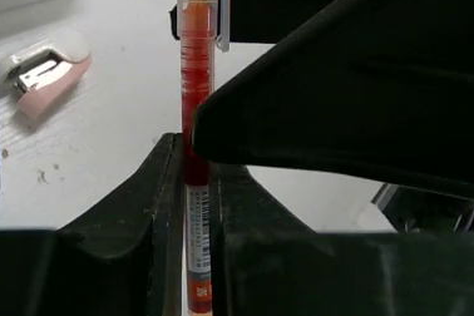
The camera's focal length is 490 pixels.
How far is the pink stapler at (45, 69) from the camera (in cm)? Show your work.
Real span ~ 5.7 cm
Edges: (19, 90), (85, 39)
Span in pixels = sqrt((85 - 19)**2 + (90 - 39)**2) = 83 px
Depth = focal length * real span / span in pixels = 490 * 5.7 / 83 = 33.7 cm
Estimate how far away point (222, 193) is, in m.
0.10
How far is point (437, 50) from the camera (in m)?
0.09
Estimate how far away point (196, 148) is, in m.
0.10
